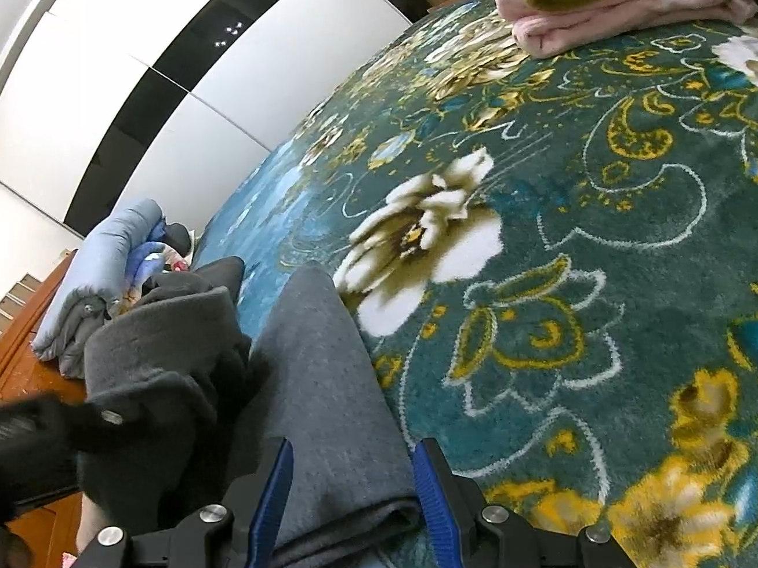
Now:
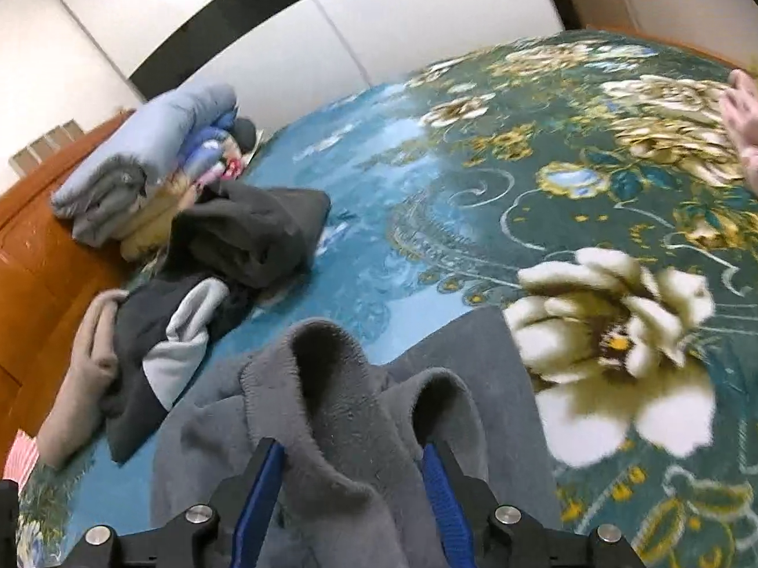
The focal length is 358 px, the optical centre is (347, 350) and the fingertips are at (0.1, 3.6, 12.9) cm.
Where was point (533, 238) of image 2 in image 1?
[361, 208]
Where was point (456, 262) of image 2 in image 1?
[315, 255]
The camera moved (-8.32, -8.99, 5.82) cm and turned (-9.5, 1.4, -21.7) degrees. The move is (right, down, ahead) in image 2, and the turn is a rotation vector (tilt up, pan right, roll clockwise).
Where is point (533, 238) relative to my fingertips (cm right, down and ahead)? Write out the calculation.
Same point in image 1: (361, 208)
Lens distortion: too large to triangulate
Depth by eye ≈ 25.0 cm
Right of the camera ≈ 15.0 cm
Down from the camera ≈ -9.0 cm
Offset = (right, down, depth) - fingertips = (15.0, -9.0, 25.0) - (0.1, 3.6, 12.9) = (14.9, -12.6, 12.1) cm
Between the fingers? no
